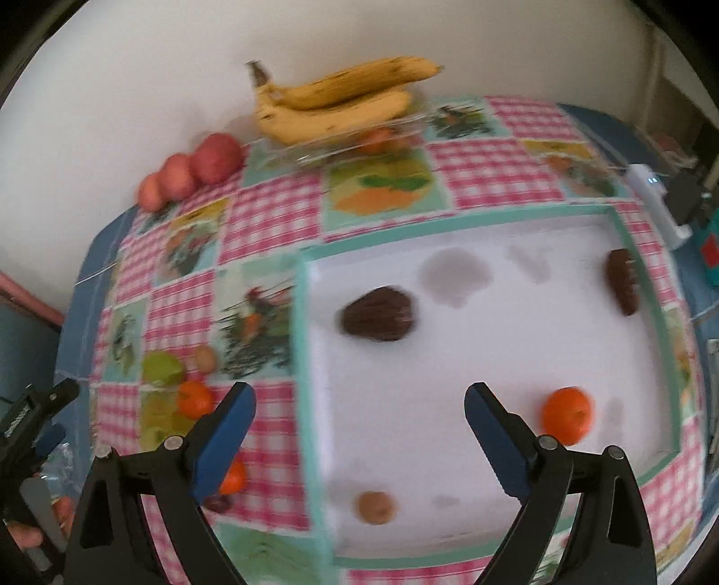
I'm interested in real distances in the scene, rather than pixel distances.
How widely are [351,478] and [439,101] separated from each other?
1.536ft

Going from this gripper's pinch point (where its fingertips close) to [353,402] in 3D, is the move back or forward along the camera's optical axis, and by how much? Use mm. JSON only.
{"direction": "forward", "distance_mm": 58}

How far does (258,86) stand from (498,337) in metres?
0.35

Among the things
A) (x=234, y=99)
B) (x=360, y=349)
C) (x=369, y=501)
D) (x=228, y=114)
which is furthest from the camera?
(x=228, y=114)

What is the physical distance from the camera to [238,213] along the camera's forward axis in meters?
0.30

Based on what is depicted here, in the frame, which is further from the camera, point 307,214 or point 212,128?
point 212,128

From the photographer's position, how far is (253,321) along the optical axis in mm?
238

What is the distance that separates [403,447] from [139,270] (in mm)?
420

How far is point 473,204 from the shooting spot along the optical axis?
222 millimetres

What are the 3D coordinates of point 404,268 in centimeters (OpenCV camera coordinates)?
(3.7, -3.2, 21.7)

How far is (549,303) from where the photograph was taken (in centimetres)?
17.7

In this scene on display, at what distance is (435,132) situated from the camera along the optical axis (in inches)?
11.31

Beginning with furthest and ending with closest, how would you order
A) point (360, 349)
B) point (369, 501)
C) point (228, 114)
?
1. point (228, 114)
2. point (360, 349)
3. point (369, 501)

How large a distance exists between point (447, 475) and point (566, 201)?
0.873ft

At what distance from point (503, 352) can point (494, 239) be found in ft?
0.31

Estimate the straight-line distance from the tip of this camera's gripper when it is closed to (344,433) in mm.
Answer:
73

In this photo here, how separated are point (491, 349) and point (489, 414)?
110 mm

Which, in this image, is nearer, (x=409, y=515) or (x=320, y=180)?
(x=409, y=515)

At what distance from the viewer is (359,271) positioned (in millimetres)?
224

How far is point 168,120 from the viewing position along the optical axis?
0.30m

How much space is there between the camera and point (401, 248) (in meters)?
0.22

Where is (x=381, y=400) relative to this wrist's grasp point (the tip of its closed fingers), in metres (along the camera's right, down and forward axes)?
(0.015, 0.027, 0.055)

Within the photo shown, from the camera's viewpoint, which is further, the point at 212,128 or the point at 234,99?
the point at 212,128

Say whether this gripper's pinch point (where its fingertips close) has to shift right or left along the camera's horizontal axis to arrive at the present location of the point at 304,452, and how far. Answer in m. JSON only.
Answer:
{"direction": "left", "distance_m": 0.036}

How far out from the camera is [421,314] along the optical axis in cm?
20.0

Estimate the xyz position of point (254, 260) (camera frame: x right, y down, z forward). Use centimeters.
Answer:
(-10.3, -4.8, 25.9)

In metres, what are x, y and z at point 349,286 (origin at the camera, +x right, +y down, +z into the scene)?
(-0.007, -0.018, 0.221)
